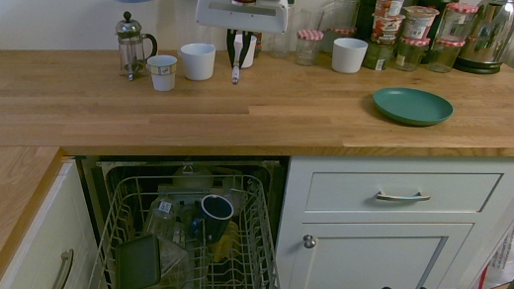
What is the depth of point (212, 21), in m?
0.851
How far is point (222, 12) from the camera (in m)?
0.834
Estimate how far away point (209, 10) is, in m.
0.836
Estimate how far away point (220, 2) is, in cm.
82.2
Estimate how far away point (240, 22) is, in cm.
84.2
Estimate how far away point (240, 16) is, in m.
0.833
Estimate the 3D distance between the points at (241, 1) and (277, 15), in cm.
8.1
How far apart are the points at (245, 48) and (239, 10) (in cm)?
8.7
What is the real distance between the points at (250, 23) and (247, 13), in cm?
2.2
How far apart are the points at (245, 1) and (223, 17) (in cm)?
6.2
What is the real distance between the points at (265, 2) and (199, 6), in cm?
14.0
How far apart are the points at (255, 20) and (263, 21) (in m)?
0.017
